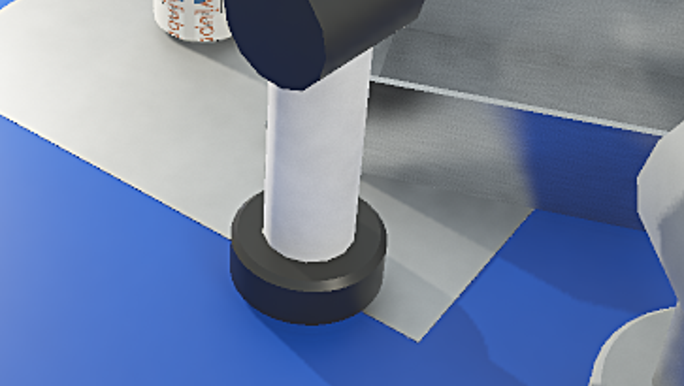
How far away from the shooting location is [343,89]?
66.9cm

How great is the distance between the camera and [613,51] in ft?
3.103

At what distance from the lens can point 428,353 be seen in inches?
29.65

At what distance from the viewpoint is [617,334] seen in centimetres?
72.9

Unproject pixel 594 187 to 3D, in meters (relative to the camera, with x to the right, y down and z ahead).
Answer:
(0.148, -0.004, 0.822)

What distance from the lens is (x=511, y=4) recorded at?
939mm

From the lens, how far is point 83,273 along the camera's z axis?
0.777 metres

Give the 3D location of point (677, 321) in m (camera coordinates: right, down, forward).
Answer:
(0.157, 0.060, 0.663)

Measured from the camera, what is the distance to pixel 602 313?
0.785m

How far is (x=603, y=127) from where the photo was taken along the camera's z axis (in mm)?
791

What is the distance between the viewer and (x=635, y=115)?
0.912 meters
